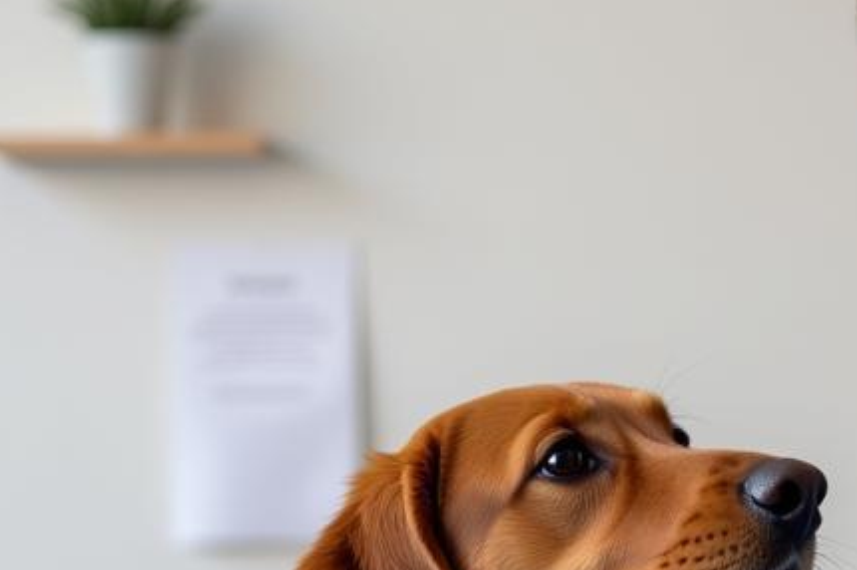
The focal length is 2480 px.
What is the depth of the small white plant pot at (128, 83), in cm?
302.9
